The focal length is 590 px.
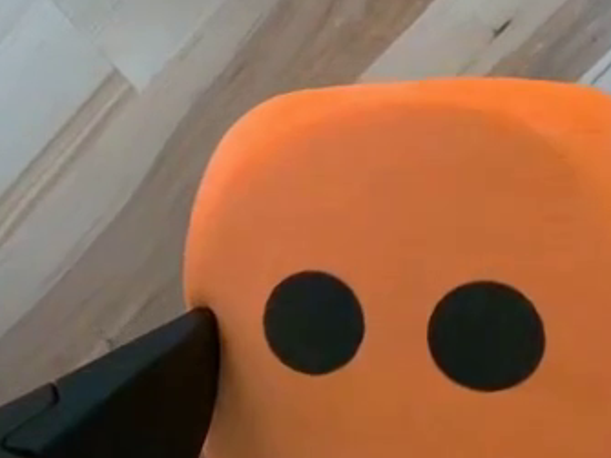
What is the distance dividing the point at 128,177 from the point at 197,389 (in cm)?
8.2

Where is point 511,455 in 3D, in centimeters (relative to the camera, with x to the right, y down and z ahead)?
(3.3, 3.6, 9.0)

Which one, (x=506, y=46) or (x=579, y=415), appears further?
(x=506, y=46)

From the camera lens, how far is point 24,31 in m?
0.164

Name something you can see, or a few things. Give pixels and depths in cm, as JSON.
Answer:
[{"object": "orange die", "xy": [422, 218], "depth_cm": 9.0}]

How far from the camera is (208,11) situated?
150mm

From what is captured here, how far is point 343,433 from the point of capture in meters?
0.097

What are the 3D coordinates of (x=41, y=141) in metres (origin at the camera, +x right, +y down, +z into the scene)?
(-0.070, -0.023, 0.167)

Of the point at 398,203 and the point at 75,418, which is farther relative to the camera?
the point at 398,203

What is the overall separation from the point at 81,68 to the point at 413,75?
0.284 ft

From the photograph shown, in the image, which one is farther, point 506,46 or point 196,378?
point 506,46

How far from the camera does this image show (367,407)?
0.096m

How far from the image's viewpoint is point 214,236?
10.0 cm

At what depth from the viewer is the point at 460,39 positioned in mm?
135

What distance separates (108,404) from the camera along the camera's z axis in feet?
0.238

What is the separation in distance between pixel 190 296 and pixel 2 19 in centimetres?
10.8

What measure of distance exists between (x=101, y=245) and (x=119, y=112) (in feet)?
0.119

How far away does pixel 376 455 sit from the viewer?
96 mm
